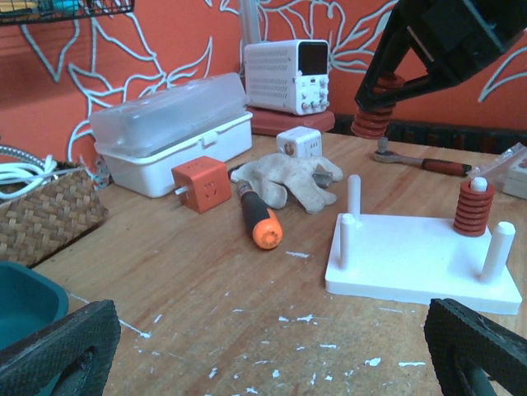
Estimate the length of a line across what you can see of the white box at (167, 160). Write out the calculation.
Physical size: about 27.0 cm
Edges: (110, 172), (251, 145)
Size in pixels = sqrt((251 - 110)^2 + (172 - 145)^2) = 144 px
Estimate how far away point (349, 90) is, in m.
0.732
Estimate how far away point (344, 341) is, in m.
0.259
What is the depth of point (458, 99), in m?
0.604
